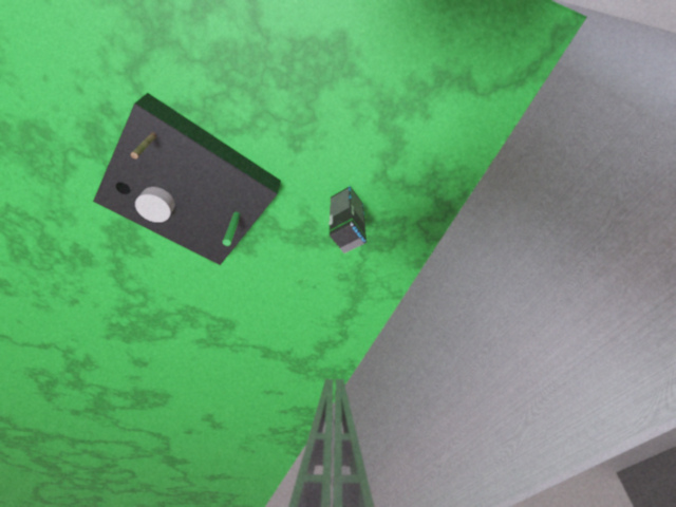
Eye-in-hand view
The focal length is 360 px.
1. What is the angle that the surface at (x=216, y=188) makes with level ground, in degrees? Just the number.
0
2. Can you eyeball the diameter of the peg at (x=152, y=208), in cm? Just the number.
3
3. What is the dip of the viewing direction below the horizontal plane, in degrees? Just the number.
49
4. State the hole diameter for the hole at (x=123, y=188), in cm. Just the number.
1
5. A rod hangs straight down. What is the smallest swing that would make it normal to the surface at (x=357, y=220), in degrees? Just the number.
90
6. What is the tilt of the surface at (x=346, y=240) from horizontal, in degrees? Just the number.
0
